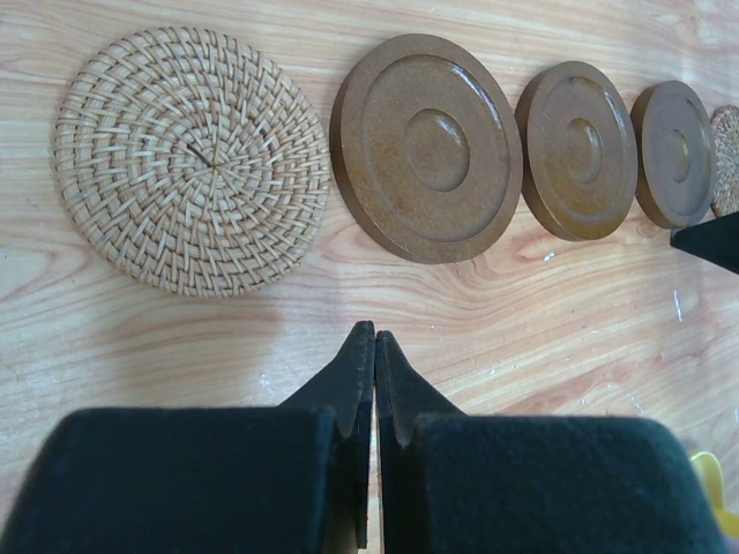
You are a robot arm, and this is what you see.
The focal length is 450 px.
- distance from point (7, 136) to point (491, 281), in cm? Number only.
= 21
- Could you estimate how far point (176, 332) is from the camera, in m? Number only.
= 0.17
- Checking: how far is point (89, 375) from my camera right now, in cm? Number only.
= 15
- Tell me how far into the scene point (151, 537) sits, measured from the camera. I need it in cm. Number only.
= 3
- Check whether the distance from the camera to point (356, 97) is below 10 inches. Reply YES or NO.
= YES
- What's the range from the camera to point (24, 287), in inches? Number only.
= 6
